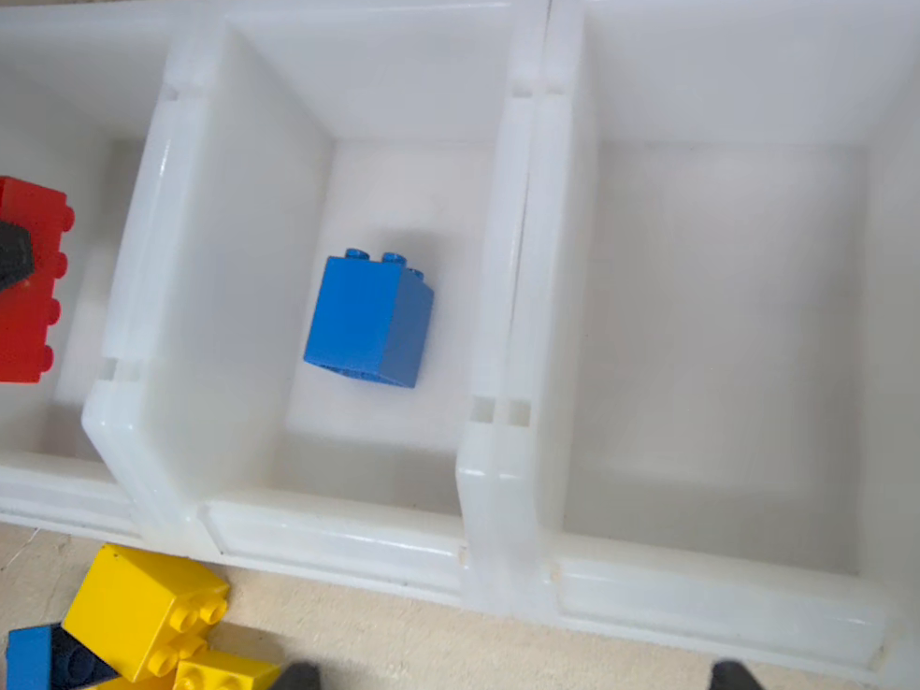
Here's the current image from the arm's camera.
### A cursor meant for the blue block @ x=371, y=315 was placed on the yellow lego @ x=147, y=607 by mistake. Which direction, as seen in this photo, corrects it: left or right?
Right.

### Reading the scene right to left like a line of text, which comes first, the blue block @ x=371, y=315 or the yellow lego @ x=147, y=607?
The blue block.

### If you index the photo as a matrix with rows counted from the top, does the blue block @ x=371, y=315 sit in an earlier row than the yellow lego @ x=147, y=607?
Yes.

